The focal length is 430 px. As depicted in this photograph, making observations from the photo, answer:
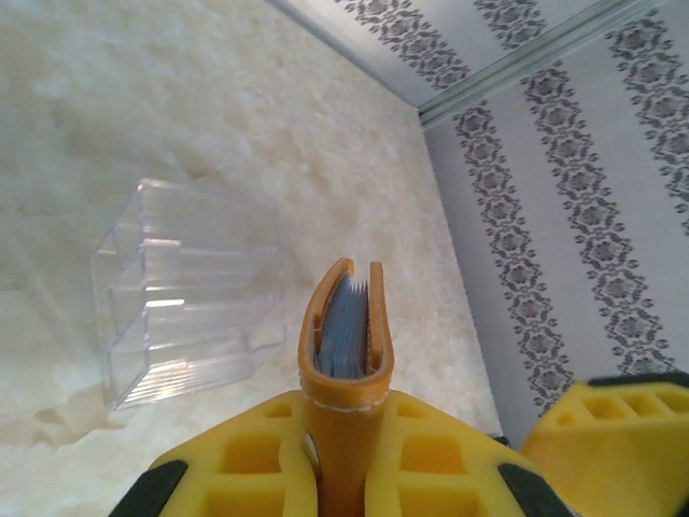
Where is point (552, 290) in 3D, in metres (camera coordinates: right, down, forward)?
(0.351, 0.046, 0.687)

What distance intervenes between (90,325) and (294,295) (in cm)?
17.4

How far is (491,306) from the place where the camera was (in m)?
0.745

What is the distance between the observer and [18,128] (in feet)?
0.802

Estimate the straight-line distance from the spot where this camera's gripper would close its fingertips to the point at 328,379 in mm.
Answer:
39

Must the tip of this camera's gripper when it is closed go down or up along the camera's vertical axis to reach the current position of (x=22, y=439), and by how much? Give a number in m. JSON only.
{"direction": "down", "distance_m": 0.052}

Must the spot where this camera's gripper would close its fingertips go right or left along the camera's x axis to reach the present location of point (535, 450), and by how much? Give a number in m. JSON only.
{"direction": "right", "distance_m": 0.059}

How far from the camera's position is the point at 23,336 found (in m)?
0.217

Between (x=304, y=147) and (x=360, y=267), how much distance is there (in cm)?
14.7

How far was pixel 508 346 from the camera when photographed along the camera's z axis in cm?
72.1

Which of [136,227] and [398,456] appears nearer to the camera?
[398,456]

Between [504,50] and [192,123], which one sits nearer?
[192,123]

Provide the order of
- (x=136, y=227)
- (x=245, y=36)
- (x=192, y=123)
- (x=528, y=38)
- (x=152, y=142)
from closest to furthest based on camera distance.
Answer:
1. (x=136, y=227)
2. (x=152, y=142)
3. (x=192, y=123)
4. (x=245, y=36)
5. (x=528, y=38)

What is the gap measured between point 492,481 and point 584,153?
74.9cm

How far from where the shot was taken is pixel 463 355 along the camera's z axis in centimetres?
62.0

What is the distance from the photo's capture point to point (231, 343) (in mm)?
315

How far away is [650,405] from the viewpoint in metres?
0.133

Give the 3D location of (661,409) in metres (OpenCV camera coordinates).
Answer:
(0.101, 0.046, 0.131)

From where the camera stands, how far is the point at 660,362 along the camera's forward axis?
1.939 ft

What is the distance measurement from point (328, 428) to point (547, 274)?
72.2 centimetres

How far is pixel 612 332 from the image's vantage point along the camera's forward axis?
2.068 feet

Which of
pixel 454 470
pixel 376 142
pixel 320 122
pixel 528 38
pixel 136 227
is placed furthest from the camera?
pixel 528 38

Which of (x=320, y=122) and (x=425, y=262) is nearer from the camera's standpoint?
(x=320, y=122)

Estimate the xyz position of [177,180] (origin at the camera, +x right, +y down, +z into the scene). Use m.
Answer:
(-0.122, -0.062, 0.322)

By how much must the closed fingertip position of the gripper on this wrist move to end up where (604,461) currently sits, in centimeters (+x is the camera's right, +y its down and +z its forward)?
(8.1, 2.7, 3.4)

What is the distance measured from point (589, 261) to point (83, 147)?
2.240 ft

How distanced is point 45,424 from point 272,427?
8.01 inches
